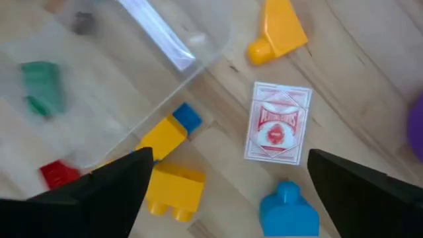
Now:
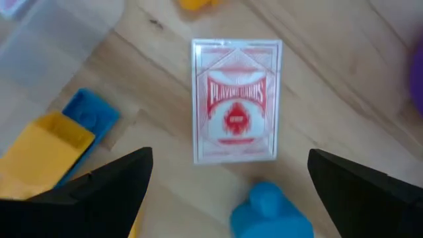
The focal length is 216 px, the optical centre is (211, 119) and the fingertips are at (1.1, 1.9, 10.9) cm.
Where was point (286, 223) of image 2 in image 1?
[299, 211]
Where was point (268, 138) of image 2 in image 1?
[295, 150]
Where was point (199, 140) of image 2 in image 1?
[249, 143]
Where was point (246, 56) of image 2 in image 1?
[287, 96]
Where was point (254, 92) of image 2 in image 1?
[290, 119]
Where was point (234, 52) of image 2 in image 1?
[280, 92]
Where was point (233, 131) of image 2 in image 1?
[272, 141]
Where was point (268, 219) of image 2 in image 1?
[287, 208]
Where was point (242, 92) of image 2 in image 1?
[282, 117]
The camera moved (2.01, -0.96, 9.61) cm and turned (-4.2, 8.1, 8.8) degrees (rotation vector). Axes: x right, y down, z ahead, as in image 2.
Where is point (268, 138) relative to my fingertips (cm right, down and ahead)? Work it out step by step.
In image 1: (295, 150)
Lens distortion: small
With the camera's turn undone = (295, 150) rotated by (4.2, -8.1, -8.8) degrees = (264, 123)
Parallax in y = 123 - 138 = -15 px
Pixels from centre = 123 - 119 = 4 px
Depth = (focal length * move down - pixels from centre * move ahead) / parallax = (216 * (-0.96) - 4 * 9.61) / (-15) = (-207.36 - 38.44) / (-15) = -245.8 / (-15) = 16.4 cm
Right of the camera = (x - centre x) * depth / focal length = (268 - 211) * 16.4 / 216 = 4.3 cm
Down from the camera = (y - centre y) * depth / focal length = (138 - 119) * 16.4 / 216 = 1.4 cm
From the fingertips = (right, down, depth) - fingertips = (4.3, 1.4, 16.4) - (1.1, 1.9, 10.9) = (3.2, -0.5, 5.5) cm
If I closed now, would that point be between the fingertips? no
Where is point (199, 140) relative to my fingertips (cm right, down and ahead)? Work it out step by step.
In image 1: (249, 143)
Lens distortion: small
With the camera's turn undone = (249, 143) rotated by (4.2, -8.1, -8.8) degrees = (220, 123)
Parallax in x = 220 - 199 = 21 px
Pixels from centre = 220 - 211 = 9 px
Depth = (focal length * move right - pixels from centre * move ahead) / parallax = (216 * 2.01 - 9 * 9.61) / 21 = (434.16 - 86.49) / 21 = 347.67 / 21 = 16.6 cm
Right of the camera = (x - centre x) * depth / focal length = (199 - 211) * 16.6 / 216 = -0.9 cm
Down from the camera = (y - centre y) * depth / focal length = (140 - 119) * 16.6 / 216 = 1.6 cm
From the fingertips = (right, down, depth) - fingertips = (-0.9, 1.6, 16.6) - (1.1, 1.9, 10.9) = (-2.0, -0.3, 5.7) cm
If I closed now, would that point be between the fingertips? no
